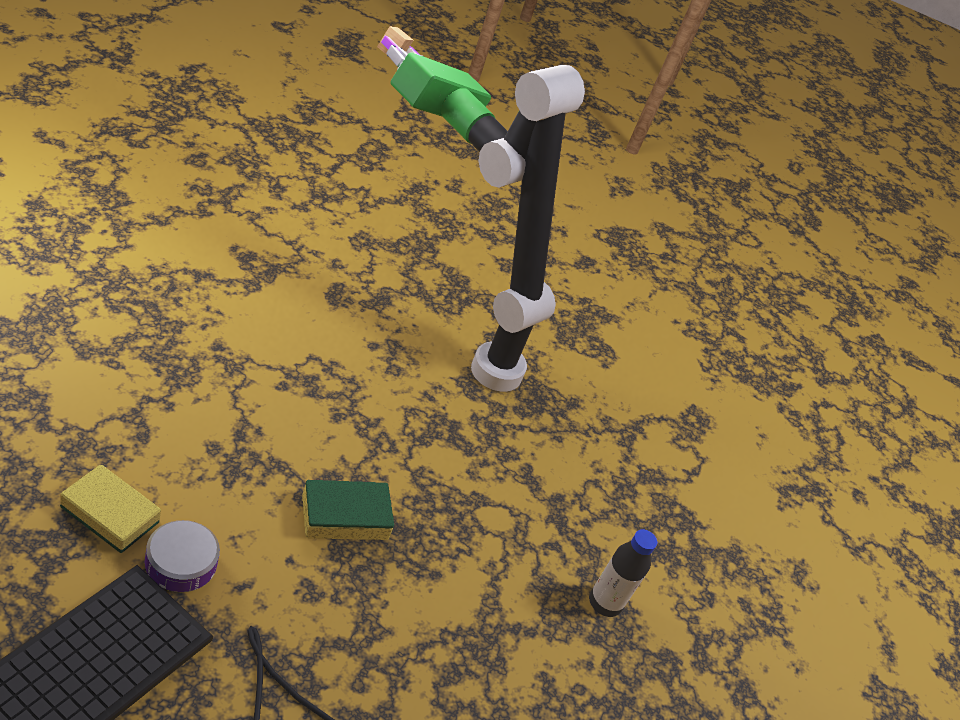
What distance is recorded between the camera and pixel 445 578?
1.409 metres

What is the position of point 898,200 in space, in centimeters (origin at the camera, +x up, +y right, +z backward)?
(37.1, 97.5, -252.6)

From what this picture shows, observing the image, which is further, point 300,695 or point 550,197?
point 550,197

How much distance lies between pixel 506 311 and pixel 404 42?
0.430 m

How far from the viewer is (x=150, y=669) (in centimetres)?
119.1

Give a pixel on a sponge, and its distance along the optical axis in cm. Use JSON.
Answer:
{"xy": [110, 508], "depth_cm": 131.0}

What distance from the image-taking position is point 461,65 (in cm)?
239.3

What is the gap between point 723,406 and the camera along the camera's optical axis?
181.6cm

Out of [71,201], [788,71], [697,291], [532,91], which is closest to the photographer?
[532,91]

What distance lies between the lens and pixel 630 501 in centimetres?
160.0

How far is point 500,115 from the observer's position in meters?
2.287

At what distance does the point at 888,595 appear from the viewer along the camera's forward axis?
1613 millimetres

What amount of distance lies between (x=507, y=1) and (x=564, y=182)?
751 millimetres

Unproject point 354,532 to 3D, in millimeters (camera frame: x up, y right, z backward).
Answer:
(-223, -162, -1399)

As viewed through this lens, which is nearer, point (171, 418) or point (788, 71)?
point (171, 418)

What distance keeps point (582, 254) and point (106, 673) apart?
1.158 m

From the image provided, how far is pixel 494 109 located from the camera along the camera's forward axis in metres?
2.298

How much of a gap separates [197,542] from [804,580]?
0.868 metres
